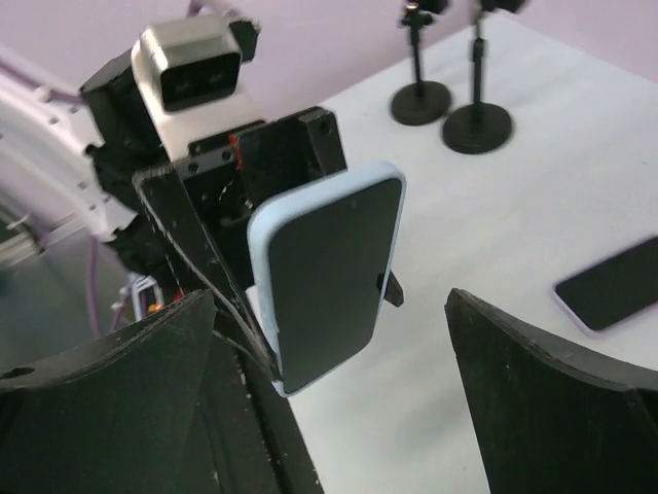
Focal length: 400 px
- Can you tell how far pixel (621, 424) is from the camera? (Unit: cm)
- About 5.9 cm.
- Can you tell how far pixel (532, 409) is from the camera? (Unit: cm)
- About 8.5 cm.
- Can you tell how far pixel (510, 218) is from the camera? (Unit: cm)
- About 53.4 cm.
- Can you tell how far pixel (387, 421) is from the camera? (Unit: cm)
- About 43.0 cm.
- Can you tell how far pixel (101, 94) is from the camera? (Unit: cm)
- About 24.6 cm.
